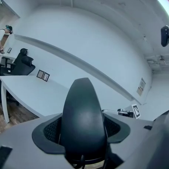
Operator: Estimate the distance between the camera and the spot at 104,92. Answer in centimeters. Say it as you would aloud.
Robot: one hundred thirty-six centimetres
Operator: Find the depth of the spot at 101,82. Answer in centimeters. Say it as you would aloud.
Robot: one hundred thirty-two centimetres
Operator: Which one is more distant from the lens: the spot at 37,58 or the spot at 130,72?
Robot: the spot at 130,72
